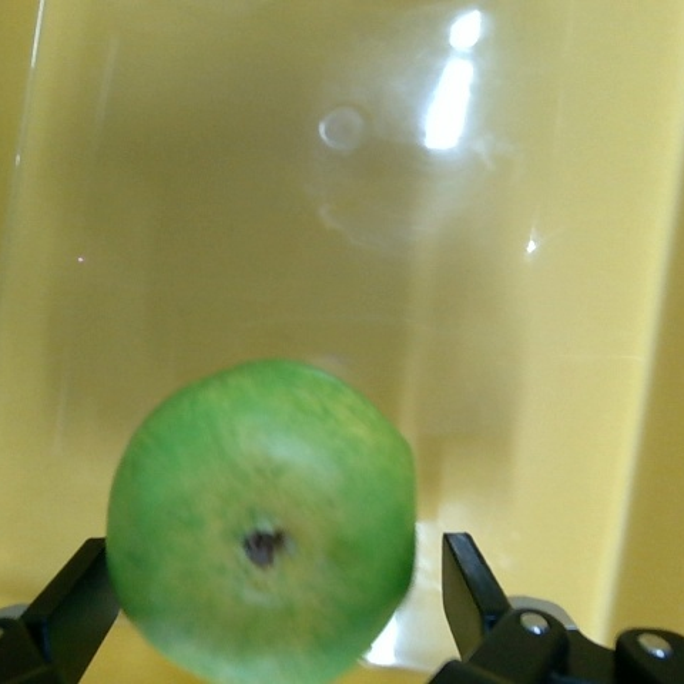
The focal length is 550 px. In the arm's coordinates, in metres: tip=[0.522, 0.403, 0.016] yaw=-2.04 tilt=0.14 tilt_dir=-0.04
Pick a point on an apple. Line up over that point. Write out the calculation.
Apple: pixel (281, 593)
Going straight down, the gripper lands at: (280, 544)
Offset right in the picture ≈ 0.005 m
Offset up in the picture ≈ 0.007 m (measured parallel to the ground, though from here the point appears below the landing spot)
Picture right, in the arm's axes = (cos(yaw), sin(yaw)) = (cos(-2.04), sin(-2.04)) = (-0.452, -0.892)
Picture up, in the arm's axes = (-sin(yaw), cos(yaw)) = (0.892, -0.452)
Move = offset right · picture right + offset up · picture up = 0.005 · (-0.452, -0.892) + 0.007 · (0.892, -0.452) = (0.004, -0.008) m
Target = tip + move = (0.522, 0.403) + (0.004, -0.008) = (0.526, 0.395) m
Length of the move = √(0.004² + (-0.008)²) = 0.009 m
Lined up before the move (within 0.02 m)? 0.009 < 0.02, so yes
